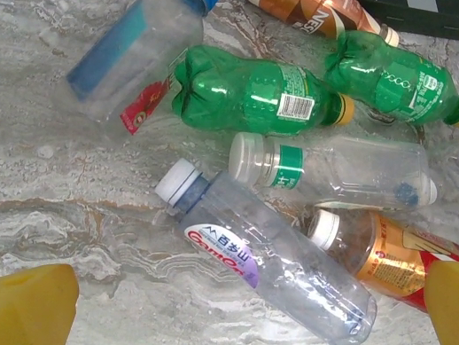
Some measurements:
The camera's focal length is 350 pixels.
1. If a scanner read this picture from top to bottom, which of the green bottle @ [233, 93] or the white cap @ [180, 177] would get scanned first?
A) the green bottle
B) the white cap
A
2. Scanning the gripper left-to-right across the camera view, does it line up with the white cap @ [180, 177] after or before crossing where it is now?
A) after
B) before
B
